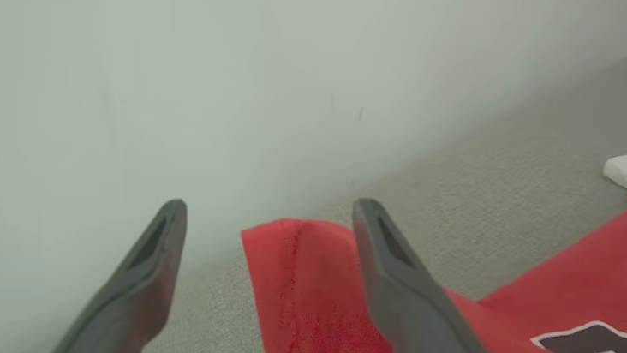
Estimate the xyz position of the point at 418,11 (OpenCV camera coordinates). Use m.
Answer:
(0.124, -0.197, 0.524)

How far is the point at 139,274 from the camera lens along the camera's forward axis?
8.0 centimetres

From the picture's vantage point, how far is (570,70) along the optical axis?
683 millimetres

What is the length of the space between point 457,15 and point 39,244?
570mm

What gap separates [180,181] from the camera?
467mm

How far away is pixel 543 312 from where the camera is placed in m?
0.209

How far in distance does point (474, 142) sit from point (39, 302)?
20.10 inches

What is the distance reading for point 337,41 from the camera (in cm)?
49.1

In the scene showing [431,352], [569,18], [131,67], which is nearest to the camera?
[431,352]

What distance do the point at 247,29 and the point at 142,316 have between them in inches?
16.00

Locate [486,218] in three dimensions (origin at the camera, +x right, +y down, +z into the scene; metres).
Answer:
(0.126, 0.031, 0.320)

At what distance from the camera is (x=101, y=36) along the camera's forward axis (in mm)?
379

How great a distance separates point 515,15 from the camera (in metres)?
0.595

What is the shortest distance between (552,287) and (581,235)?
89mm

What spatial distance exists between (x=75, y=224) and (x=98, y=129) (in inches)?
4.41

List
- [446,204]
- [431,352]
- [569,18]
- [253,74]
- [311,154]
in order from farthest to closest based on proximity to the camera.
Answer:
[569,18], [311,154], [253,74], [446,204], [431,352]

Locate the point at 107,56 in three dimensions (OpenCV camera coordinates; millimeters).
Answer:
(-200, -117, 387)

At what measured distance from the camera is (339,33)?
1.604ft

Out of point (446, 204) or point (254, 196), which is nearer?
point (446, 204)

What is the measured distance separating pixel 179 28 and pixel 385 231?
377mm

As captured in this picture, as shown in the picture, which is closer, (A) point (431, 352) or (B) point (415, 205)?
(A) point (431, 352)

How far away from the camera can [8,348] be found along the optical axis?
44.4cm

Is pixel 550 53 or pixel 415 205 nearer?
pixel 415 205
